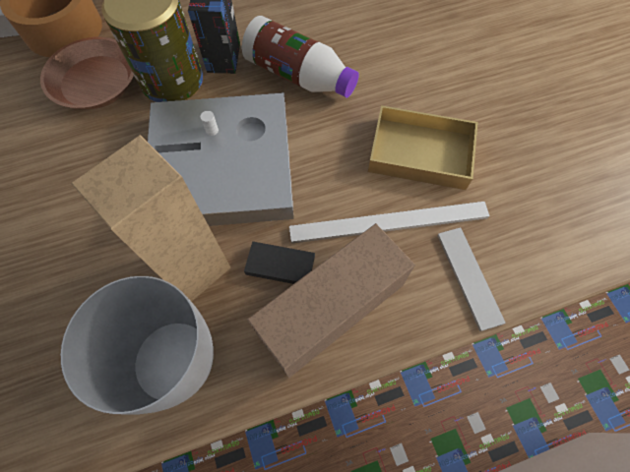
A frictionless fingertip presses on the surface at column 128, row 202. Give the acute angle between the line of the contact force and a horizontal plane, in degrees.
90
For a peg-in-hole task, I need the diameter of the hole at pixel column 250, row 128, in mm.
31
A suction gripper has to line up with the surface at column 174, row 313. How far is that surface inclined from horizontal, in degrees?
77
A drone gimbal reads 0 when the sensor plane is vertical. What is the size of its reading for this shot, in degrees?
66
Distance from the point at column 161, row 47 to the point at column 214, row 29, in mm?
66
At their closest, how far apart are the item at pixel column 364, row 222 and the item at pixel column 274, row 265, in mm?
9
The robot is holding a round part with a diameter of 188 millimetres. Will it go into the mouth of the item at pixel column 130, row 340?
No
